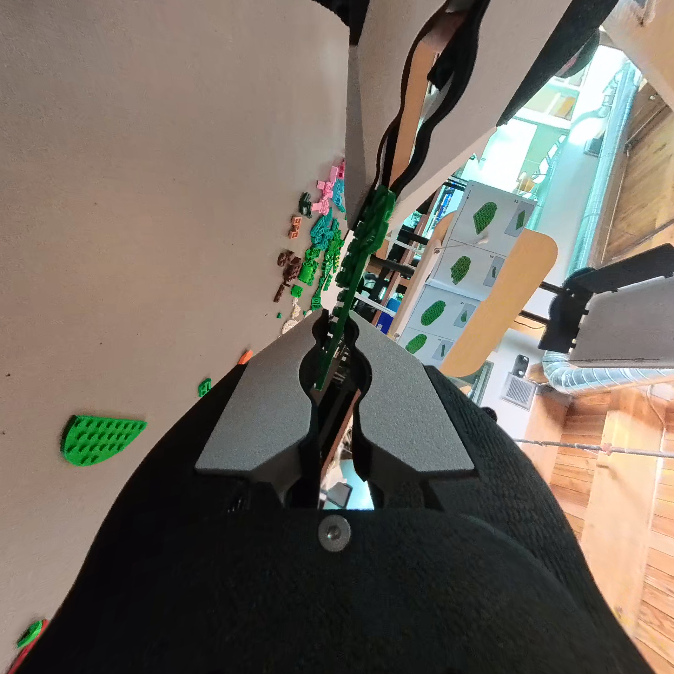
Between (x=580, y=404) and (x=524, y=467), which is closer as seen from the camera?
(x=524, y=467)

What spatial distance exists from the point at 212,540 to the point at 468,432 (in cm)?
6.1

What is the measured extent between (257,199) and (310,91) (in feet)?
0.35

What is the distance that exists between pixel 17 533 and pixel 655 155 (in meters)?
6.85

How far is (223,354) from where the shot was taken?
0.977 ft

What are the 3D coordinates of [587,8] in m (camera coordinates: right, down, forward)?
(0.082, -0.108, 0.093)

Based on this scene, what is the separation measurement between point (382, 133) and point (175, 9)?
0.377ft

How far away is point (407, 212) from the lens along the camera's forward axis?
0.13 metres

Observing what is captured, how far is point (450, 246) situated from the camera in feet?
1.69

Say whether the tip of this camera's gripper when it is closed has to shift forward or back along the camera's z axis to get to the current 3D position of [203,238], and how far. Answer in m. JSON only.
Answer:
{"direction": "forward", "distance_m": 0.050}

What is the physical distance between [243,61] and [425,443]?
0.23 meters

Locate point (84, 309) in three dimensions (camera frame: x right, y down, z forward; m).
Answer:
(-0.131, -0.014, 0.147)

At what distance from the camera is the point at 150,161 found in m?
0.15

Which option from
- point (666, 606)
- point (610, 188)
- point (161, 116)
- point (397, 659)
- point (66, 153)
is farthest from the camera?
point (610, 188)

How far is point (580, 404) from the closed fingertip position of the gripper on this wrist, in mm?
4747

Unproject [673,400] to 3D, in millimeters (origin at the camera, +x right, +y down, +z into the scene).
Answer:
(3081, 576, 2586)

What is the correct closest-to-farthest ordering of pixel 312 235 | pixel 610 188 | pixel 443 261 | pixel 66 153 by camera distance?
pixel 66 153 < pixel 312 235 < pixel 443 261 < pixel 610 188

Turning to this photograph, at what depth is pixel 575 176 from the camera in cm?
479.3

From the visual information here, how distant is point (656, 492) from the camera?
237.7 cm

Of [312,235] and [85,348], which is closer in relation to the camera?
[85,348]

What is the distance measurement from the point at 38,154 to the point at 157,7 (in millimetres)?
83

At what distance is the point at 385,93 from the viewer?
0.346 ft

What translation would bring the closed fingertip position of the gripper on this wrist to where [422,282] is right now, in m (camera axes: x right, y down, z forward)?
(0.165, -0.091, 0.391)

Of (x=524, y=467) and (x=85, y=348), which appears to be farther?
(x=85, y=348)

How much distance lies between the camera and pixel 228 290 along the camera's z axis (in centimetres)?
25.8

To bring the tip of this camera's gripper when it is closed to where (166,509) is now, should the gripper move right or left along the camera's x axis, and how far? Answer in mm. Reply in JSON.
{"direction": "left", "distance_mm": 34}

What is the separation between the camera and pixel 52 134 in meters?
0.11
